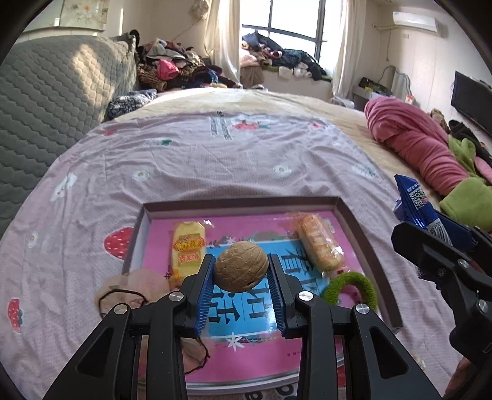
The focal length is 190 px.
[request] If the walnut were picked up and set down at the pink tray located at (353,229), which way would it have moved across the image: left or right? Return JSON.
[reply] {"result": "right"}
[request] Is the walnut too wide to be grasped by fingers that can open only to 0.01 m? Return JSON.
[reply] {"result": true}
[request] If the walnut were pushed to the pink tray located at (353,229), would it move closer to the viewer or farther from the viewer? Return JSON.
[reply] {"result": "farther"}
